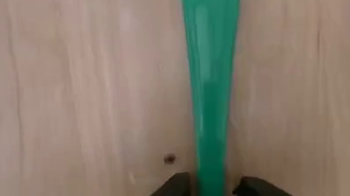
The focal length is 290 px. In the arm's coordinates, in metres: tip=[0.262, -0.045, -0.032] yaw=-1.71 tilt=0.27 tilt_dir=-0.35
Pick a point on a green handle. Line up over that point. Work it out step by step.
Green handle: at (209, 79)
Going straight down, the gripper lands at: (218, 185)
Gap right in the image ~ -0.006 m
Gap up in the image ~ 0.037 m
Image right, in the arm's axes = (cos(yaw), sin(yaw)) = (cos(-1.71), sin(-1.71)) = (-0.139, -0.990)
Image up, in the arm's axes = (-sin(yaw), cos(yaw)) = (0.990, -0.139)
Move = gap right * image right + gap up * image up = -0.006 * (-0.139, -0.990) + 0.037 * (0.990, -0.139) = (0.037, 0.001) m
Target = tip + move = (0.262, -0.045) + (0.037, 0.001) = (0.299, -0.044) m
Distance to move = sqrt(0.037**2 + 0.001**2) = 0.037 m
Lined up before the move (within 0.02 m)? 0.037 >= 0.02, so no
